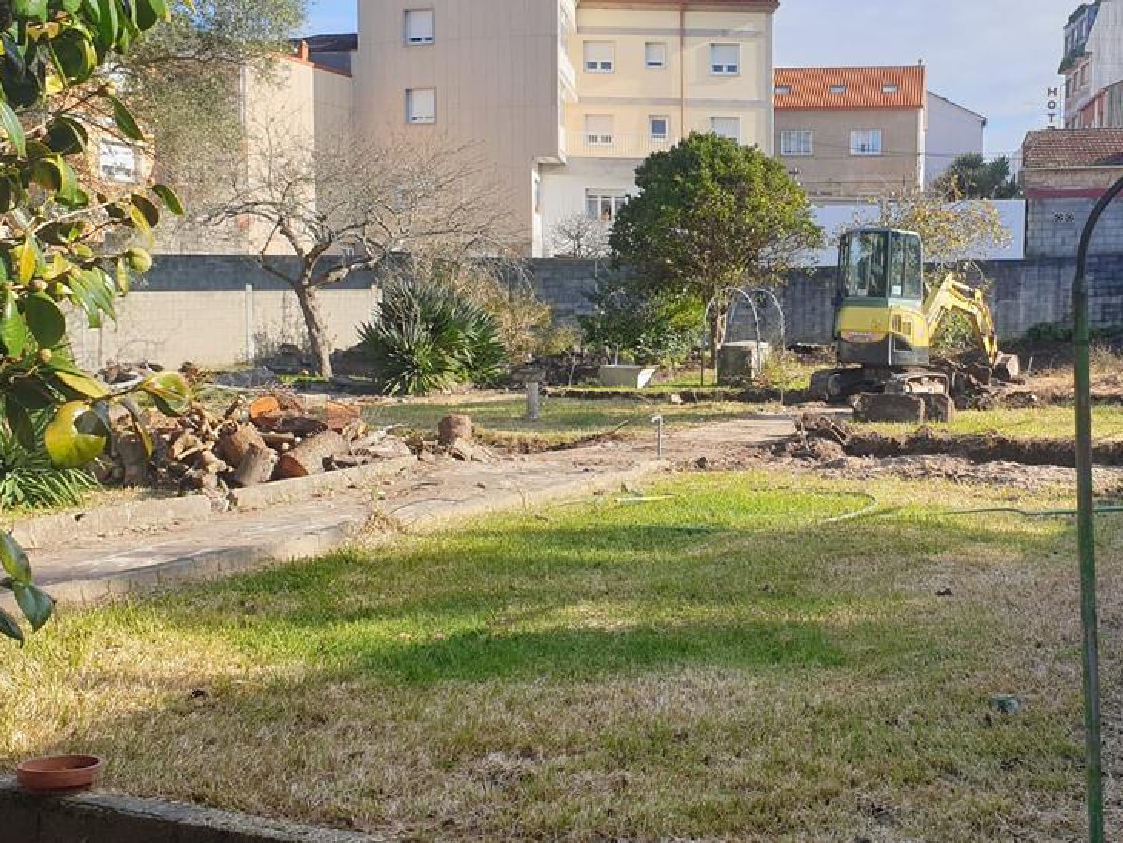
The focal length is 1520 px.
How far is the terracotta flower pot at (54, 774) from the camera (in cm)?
432.8
